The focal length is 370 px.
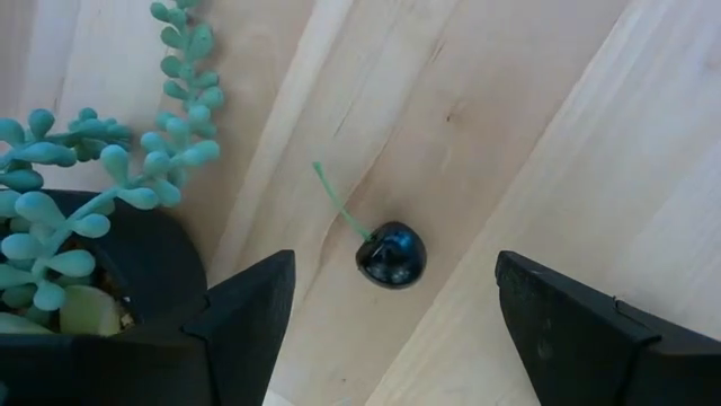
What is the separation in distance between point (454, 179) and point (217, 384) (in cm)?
9.8

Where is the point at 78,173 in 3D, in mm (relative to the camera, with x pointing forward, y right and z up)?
(161, -127, 15)

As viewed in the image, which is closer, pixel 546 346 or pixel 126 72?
pixel 546 346

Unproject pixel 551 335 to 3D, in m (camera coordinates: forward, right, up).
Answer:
(0.079, 0.041, -0.028)

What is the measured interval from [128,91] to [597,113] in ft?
0.584

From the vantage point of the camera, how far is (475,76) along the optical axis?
0.403 feet

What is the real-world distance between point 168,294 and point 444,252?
99mm

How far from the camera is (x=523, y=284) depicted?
3.53 inches

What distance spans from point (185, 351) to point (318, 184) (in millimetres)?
94

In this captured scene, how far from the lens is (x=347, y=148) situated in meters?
0.137

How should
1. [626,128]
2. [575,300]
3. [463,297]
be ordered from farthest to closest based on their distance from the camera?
[463,297]
[626,128]
[575,300]

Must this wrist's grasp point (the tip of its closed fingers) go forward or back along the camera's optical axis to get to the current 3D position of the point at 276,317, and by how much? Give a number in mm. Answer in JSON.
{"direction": "back", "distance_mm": 18}

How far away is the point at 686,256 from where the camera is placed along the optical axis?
0.399 feet

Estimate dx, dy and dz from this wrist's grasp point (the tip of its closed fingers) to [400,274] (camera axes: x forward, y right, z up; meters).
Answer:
(0.017, 0.003, -0.004)

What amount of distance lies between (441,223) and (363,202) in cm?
3.0

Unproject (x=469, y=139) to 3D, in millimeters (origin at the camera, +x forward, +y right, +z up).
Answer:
(128, 37, 24)

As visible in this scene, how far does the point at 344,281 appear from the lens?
0.490 ft

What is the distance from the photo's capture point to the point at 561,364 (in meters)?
0.076

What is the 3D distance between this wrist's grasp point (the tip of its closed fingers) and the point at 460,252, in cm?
3.8

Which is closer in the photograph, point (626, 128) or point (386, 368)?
point (626, 128)

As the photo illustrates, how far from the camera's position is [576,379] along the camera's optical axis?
0.071m

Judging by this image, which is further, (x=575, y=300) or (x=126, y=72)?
(x=126, y=72)

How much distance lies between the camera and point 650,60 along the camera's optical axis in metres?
0.112

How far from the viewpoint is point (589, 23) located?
11.3 centimetres

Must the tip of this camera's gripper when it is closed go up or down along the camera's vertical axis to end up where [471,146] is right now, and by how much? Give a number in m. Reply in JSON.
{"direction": "up", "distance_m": 0.040}

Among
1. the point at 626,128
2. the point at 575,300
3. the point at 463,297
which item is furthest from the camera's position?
the point at 463,297

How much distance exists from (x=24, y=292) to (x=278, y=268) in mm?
74
